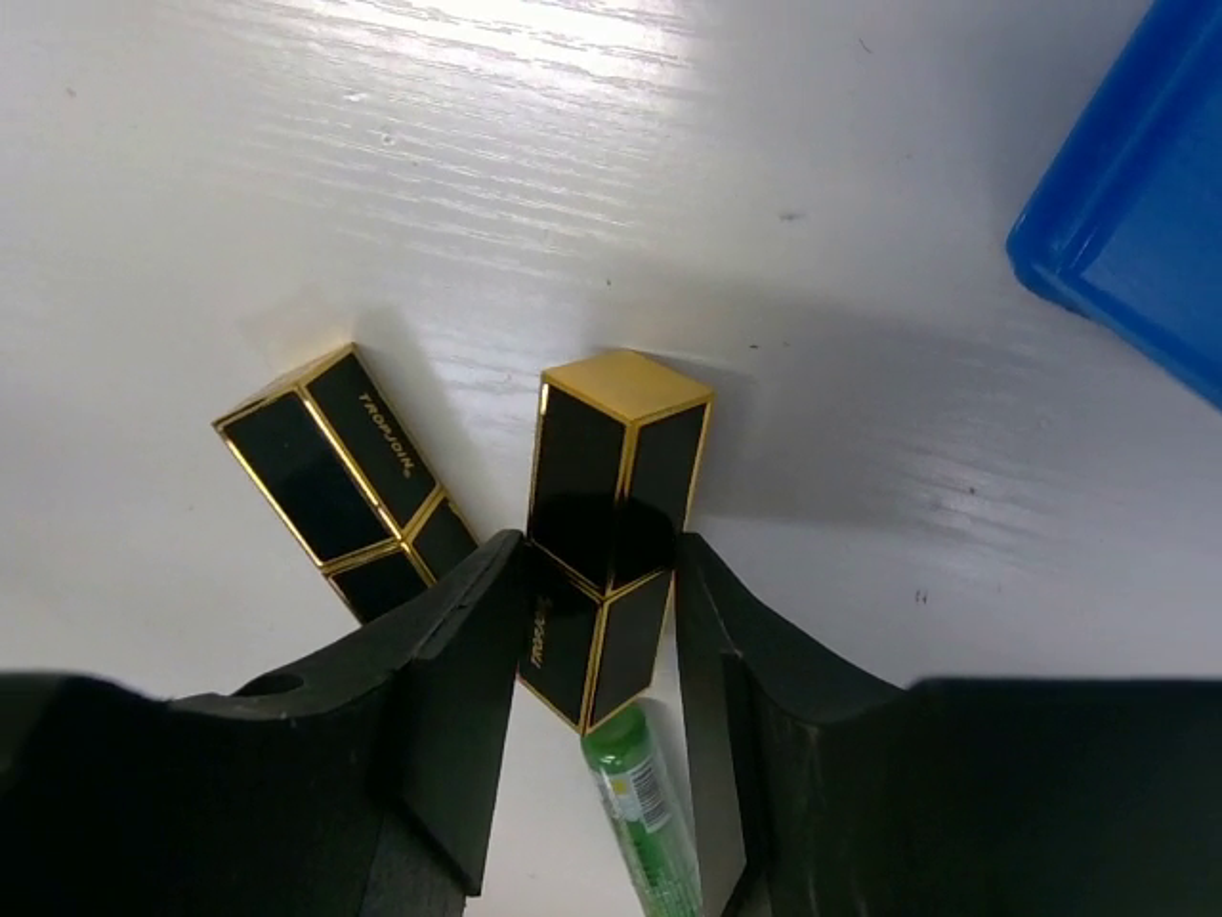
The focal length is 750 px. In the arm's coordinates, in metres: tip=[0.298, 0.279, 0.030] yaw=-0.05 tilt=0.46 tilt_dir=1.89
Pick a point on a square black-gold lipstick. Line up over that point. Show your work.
Square black-gold lipstick: at (621, 449)
Where the gripper would land: (598, 549)
Error right in the picture ≈ 0.008 m
Error up in the picture ≈ 0.028 m
Picture right, in the arm's axes = (cos(yaw), sin(yaw)) = (cos(-0.05), sin(-0.05)) = (0.999, -0.050)
Picture up, in the arm's axes = (-sin(yaw), cos(yaw)) = (0.050, 0.999)
Move = error right * picture right + error up * picture up = 0.008 * (0.999, -0.050) + 0.028 * (0.050, 0.999) = (0.009, 0.028) m
Target = tip + move = (0.298, 0.279) + (0.009, 0.028) = (0.307, 0.307) m
Distance to move = sqrt(0.009^2 + 0.028^2) = 0.029 m
Lined up already (within 0.02 m)? 0.029 >= 0.02, so no
